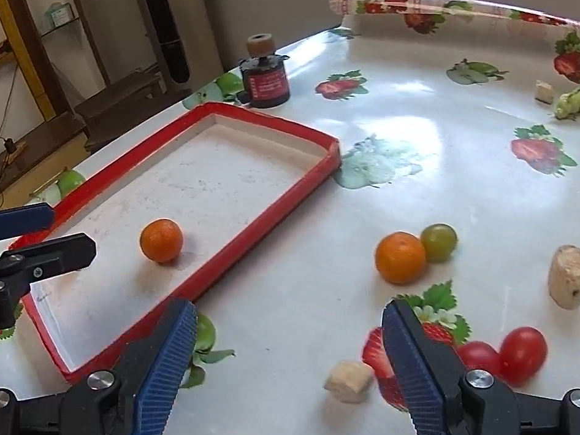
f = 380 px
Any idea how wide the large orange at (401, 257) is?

3.5 centimeters

